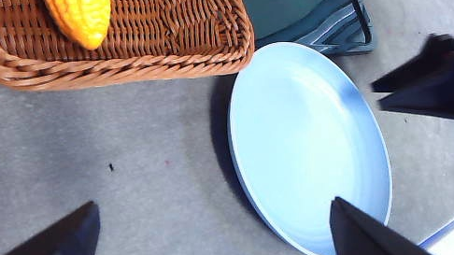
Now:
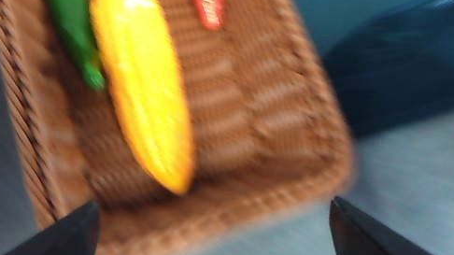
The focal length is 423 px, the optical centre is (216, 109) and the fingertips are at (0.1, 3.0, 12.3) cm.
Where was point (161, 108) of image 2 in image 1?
out of view
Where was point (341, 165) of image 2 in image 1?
[247, 50]
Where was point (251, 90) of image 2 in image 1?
out of view
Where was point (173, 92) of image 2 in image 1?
out of view
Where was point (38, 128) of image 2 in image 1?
out of view
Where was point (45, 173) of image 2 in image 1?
out of view
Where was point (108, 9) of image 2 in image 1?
out of view
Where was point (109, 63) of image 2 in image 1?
out of view
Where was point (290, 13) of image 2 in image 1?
out of view
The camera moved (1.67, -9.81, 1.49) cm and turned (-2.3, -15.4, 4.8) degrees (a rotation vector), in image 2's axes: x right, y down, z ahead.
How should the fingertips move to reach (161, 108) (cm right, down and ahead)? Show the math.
Same point in image 1: out of view, so can't triangulate
Estimated depth ≈ 26.3 cm
Right of the camera = (x - centre x) * depth / focal length = (161 - 216) * 26.3 / 423 = -3.4 cm
Down from the camera = (y - centre y) * depth / focal length = (108 - 109) * 26.3 / 423 = -0.1 cm
From the fingertips = (right, down, depth) - fingertips = (-3.4, -0.1, 26.3) - (0.1, 3.0, 12.3) = (-3.5, -3.1, 14.0) cm
Would closing now pinch that exact spot? no
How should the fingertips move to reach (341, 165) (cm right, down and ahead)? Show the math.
Same point in image 1: (247, 50)
Lens distortion: small
Corrected for the turn = (247, 50) rotated by (2.3, 15.4, -4.8) degrees = (361, 21)
Disparity in y = 21 - 165 = -144 px
Pixels from centre = 21 - 109 = -88 px
Depth = (focal length * move down - pixels from centre * move ahead) / disparity = (423 * (-9.81) - (-88) * 1.49) / (-144) = (-4149.63 - (-131.12)) / (-144) = -4018.51 / (-144) = 27.9 cm
Right of the camera = (x - centre x) * depth / focal length = (341 - 216) * 27.9 / 423 = 8.2 cm
Down from the camera = (y - centre y) * depth / focal length = (165 - 109) * 27.9 / 423 = 3.7 cm
From the fingertips = (right, down, depth) - fingertips = (8.2, 3.7, 27.9) - (0.1, 3.0, 12.3) = (8.1, 0.7, 15.6) cm
Would closing now pinch that exact spot? no
